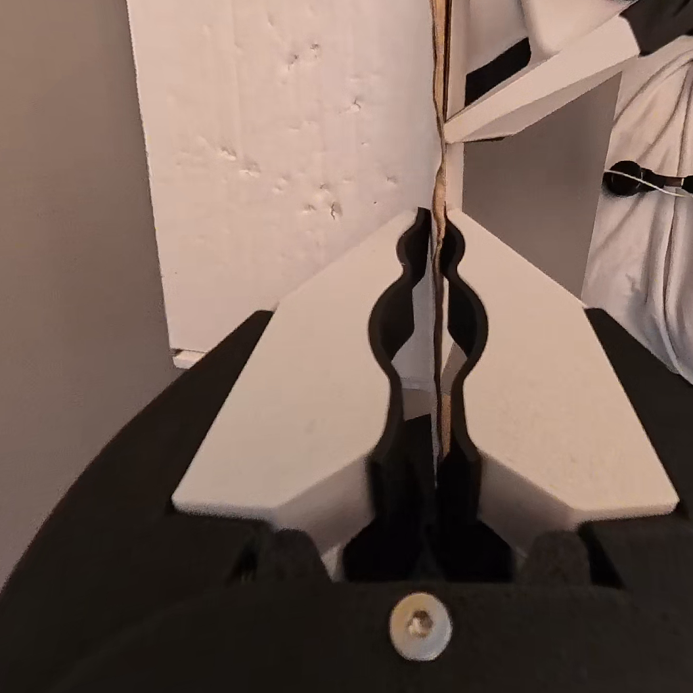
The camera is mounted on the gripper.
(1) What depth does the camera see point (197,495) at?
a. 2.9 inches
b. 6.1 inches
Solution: a.
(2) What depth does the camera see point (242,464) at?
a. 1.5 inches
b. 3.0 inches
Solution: b.
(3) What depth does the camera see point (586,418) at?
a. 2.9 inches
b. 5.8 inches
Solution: a.
